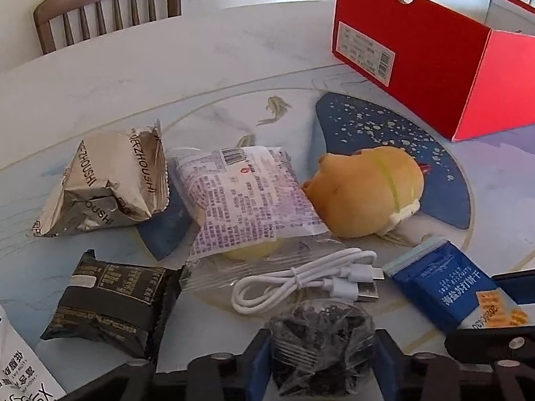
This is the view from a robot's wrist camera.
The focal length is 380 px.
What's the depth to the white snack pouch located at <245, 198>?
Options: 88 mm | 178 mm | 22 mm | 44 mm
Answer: 178 mm
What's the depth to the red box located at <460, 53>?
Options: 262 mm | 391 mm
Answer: 262 mm
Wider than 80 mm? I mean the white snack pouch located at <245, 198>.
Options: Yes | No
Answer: No
